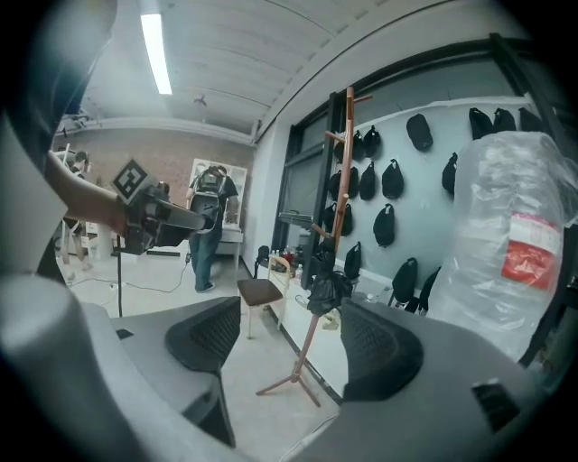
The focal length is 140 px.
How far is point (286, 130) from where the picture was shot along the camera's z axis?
77.35 inches

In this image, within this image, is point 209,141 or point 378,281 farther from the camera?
point 209,141

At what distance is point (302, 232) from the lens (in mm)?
1960

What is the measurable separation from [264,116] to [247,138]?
0.549 metres

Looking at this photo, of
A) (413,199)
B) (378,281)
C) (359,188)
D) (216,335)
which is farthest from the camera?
(359,188)

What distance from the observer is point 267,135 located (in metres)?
2.190

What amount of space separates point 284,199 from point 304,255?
0.864 m

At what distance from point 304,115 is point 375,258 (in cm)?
216.6

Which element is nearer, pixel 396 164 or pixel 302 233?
pixel 396 164

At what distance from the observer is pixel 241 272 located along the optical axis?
2.309 m

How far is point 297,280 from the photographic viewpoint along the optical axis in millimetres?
1525

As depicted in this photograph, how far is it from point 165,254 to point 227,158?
2.282 m

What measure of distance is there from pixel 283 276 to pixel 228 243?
5.292ft

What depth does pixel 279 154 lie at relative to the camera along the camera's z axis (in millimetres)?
1981

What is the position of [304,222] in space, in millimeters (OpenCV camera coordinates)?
(169, -97, 1536)

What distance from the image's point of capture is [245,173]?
2.574m

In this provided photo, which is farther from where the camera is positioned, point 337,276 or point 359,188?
point 359,188

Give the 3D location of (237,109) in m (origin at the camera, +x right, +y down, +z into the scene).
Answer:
(-0.977, -2.250, 1.938)

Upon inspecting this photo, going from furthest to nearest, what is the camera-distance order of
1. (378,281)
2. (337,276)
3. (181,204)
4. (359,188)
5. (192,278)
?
1. (181,204)
2. (192,278)
3. (359,188)
4. (378,281)
5. (337,276)

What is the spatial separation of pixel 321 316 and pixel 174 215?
505 millimetres

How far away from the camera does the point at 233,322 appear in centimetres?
8.1

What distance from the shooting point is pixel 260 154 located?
240.2cm

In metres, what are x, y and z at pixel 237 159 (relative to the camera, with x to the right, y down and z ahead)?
(-1.120, -1.525, 2.598)
